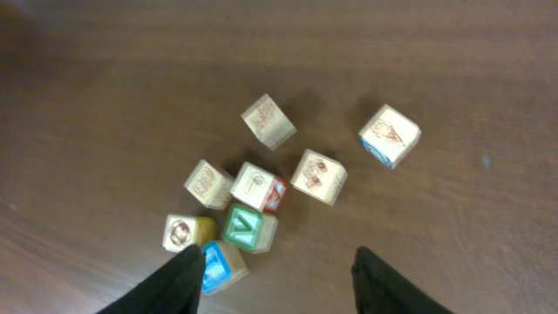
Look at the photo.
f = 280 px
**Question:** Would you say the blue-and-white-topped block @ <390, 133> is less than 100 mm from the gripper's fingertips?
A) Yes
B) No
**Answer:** B

